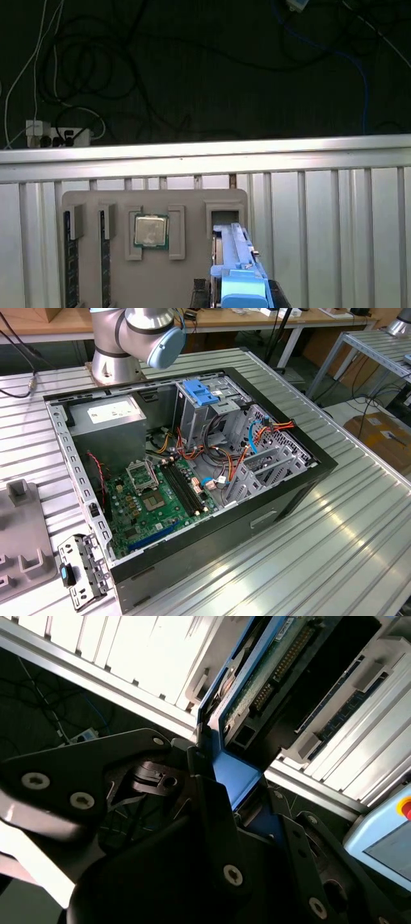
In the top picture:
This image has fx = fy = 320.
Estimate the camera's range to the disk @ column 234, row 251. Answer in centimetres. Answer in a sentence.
I'd estimate 17.7 cm.
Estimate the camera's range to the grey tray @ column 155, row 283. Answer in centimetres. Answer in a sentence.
I'd estimate 35.4 cm.
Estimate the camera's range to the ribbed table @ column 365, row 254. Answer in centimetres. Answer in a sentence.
I'd estimate 36.3 cm.
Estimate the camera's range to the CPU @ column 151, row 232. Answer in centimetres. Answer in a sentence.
I'd estimate 34.5 cm.
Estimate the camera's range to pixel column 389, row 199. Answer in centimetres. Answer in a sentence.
I'd estimate 36.6 cm.
